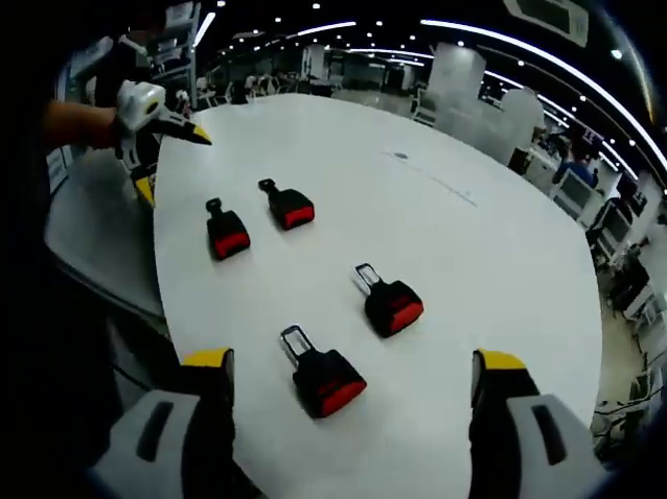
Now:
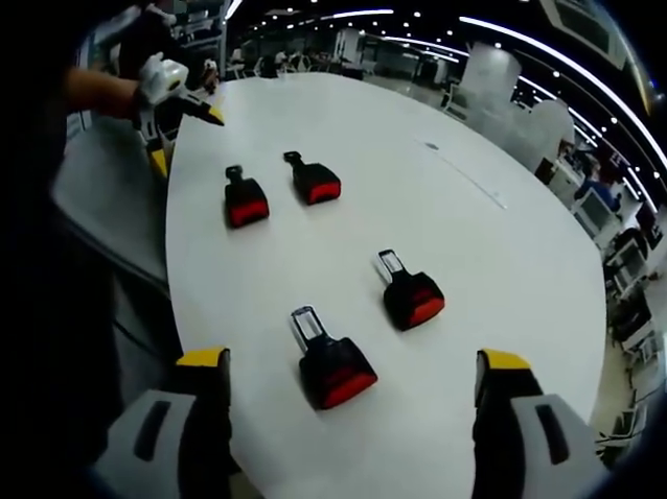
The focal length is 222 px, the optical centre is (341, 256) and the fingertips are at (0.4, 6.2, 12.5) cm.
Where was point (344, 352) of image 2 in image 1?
[332, 363]
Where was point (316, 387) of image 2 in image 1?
[310, 398]
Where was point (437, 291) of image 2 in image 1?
[414, 297]
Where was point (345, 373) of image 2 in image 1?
[336, 382]
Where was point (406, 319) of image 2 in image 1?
[387, 327]
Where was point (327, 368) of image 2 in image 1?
[319, 379]
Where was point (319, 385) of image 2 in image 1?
[313, 396]
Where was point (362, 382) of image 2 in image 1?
[352, 390]
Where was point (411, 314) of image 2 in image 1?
[391, 321]
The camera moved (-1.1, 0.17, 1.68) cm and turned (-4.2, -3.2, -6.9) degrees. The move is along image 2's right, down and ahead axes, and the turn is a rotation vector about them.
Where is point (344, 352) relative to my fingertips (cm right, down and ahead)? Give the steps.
Match in image 1: (332, 363)
Lens distortion: too large to triangulate
Depth ≈ 16.1 cm
Right of the camera ≈ 0.2 cm
Down from the camera ≈ 7.5 cm
Offset = (right, down, depth) − fingertips = (0.2, 7.5, 16.1) − (0.4, 6.2, 12.5) = (-0.2, 1.3, 3.6) cm
Is that point where the fingertips would close? no
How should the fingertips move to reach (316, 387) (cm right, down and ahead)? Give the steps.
Match in image 1: (310, 398)
Lens distortion: too large to triangulate
Depth ≈ 14.5 cm
Right of the camera ≈ -1.9 cm
Down from the camera ≈ 9.9 cm
Offset = (right, down, depth) − fingertips = (-1.9, 9.9, 14.5) − (0.4, 6.2, 12.5) = (-2.3, 3.7, 2.0) cm
Is that point where the fingertips would close? no
